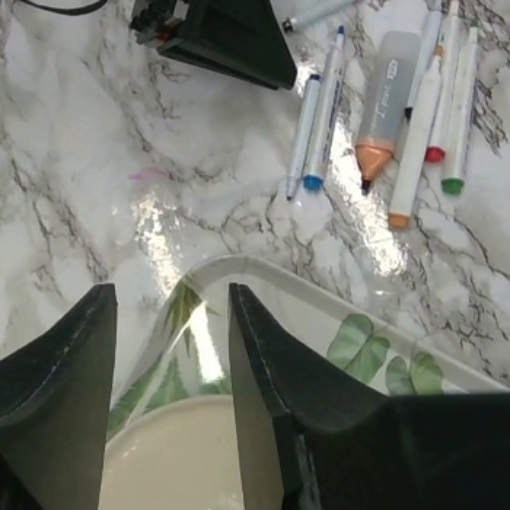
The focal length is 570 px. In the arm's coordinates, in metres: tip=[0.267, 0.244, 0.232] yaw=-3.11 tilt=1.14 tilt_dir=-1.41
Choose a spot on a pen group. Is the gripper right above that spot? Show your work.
Pen group: at (426, 73)
Going straight down, the gripper lands at: (282, 339)
Offset right in the image ≈ 0.097 m
Offset up in the image ≈ 0.153 m
Image right, in the arm's axes = (cos(yaw), sin(yaw)) = (cos(-3.11), sin(-3.11)) = (-1.000, -0.032)
Image up, in the arm's axes = (-sin(yaw), cos(yaw)) = (0.032, -1.000)
Move = offset right × image right + offset up × image up = 0.097 × (-1.000, -0.032) + 0.153 × (0.032, -1.000) = (-0.092, -0.156) m
Target = tip + move = (0.267, 0.244) + (-0.092, -0.156) = (0.175, 0.088) m
Length of the move = √((-0.092)² + (-0.156)²) = 0.181 m
Lined up (within 0.02 m)? 0.181 ≥ 0.02, so no
